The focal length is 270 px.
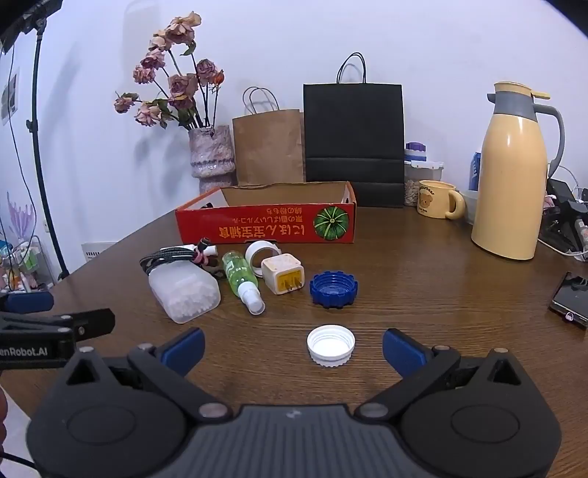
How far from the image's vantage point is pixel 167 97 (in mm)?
743

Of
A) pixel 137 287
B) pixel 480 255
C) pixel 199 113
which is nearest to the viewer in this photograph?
pixel 137 287

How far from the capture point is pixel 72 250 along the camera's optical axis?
116.3 centimetres

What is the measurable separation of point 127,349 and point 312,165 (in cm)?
59.5

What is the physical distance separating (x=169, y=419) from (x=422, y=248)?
458 mm

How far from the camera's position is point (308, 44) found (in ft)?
1.989

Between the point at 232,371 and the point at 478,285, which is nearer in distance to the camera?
the point at 232,371

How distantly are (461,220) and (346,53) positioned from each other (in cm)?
56.3

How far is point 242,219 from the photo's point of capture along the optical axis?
46.5cm

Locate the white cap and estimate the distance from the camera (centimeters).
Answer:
(331, 346), 22.4 centimeters

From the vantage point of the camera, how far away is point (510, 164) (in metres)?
0.320

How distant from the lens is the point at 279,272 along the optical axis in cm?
31.7

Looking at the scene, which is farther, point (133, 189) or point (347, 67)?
point (133, 189)

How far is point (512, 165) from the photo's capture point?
12.46 inches

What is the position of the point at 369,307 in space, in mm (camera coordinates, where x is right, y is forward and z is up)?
(83, 296, -48)

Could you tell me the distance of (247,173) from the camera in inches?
30.23

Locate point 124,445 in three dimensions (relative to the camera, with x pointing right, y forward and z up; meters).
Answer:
(-0.034, 0.037, -0.036)

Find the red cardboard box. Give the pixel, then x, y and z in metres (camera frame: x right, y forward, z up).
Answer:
(265, 228), at (-0.052, 0.469, 0.063)

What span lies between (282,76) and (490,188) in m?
0.639
